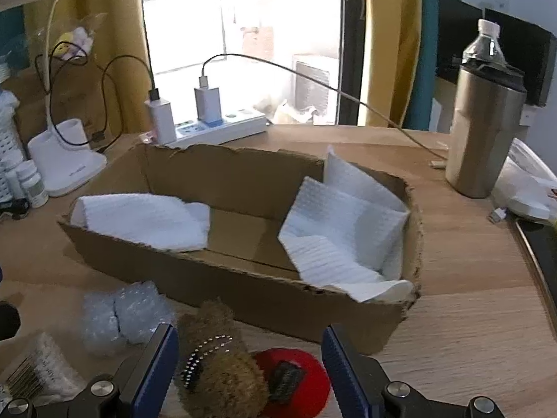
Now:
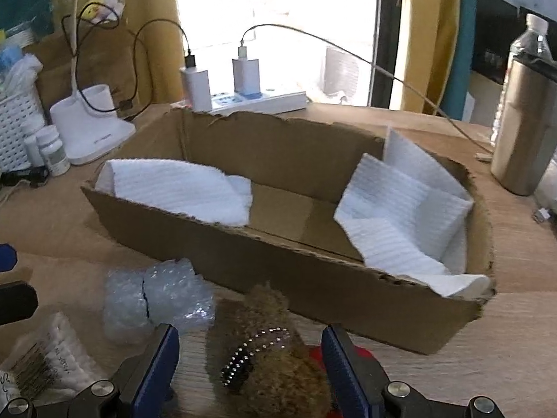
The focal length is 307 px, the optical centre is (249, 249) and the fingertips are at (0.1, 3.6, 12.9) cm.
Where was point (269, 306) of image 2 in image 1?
[215, 317]
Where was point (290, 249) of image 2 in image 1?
[227, 269]
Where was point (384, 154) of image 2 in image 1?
[324, 175]
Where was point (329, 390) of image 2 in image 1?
[265, 385]
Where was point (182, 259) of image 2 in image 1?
[147, 281]
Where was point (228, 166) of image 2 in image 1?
[188, 195]
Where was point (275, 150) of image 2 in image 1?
[228, 178]
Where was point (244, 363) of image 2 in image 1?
[196, 365]
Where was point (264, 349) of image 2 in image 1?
[210, 353]
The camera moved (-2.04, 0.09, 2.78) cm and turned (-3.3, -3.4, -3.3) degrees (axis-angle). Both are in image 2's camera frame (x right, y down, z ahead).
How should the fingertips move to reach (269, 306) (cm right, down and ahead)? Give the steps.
Same point in image 1: (215, 317)
Lens distortion: small
Corrected for the turn = (215, 317) rotated by (3.3, 3.4, 3.3) degrees = (230, 297)
Parallax in x = 230 − 269 = -39 px
Pixels from centre = 230 − 249 = -19 px
Depth = (focal length × move right − pixels from centre × move ahead) ÷ parallax = (307 × (-2.04) − (-19) × 2.78) ÷ (-39) = (-626.28 − (-52.82)) ÷ (-39) = -573.46 ÷ (-39) = 14.7 cm
Right of the camera = (x − centre x) × depth ÷ focal length = (269 − 249) × 14.7 ÷ 307 = 1.0 cm
Down from the camera = (y − centre y) × depth ÷ focal length = (306 − 249) × 14.7 ÷ 307 = 2.7 cm
From the fingertips = (right, down, depth) − fingertips = (1.0, 2.7, 14.7) − (0.1, 3.6, 12.9) = (0.9, -0.9, 1.8) cm
Would closing now pinch that exact spot? no
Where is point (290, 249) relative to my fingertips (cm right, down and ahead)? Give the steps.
Same point in image 1: (227, 269)
Lens distortion: small
Corrected for the turn = (227, 269) rotated by (3.3, 3.4, 3.3) degrees = (245, 250)
Parallax in x = 245 − 290 = -45 px
Pixels from centre = 245 − 249 = -4 px
Depth = (focal length × move right − pixels from centre × move ahead) ÷ parallax = (307 × (-2.04) − (-4) × 2.78) ÷ (-45) = (-626.28 − (-11.12)) ÷ (-45) = -615.16 ÷ (-45) = 13.7 cm
Right of the camera = (x − centre x) × depth ÷ focal length = (290 − 249) × 13.7 ÷ 307 = 1.8 cm
Down from the camera = (y − centre y) × depth ÷ focal length = (249 − 249) × 13.7 ÷ 307 = 0.0 cm
From the fingertips = (right, down, depth) − fingertips = (1.8, 0.0, 13.7) − (0.1, 3.6, 12.9) = (1.7, -3.6, 0.8) cm
Would closing now pinch that exact spot? no
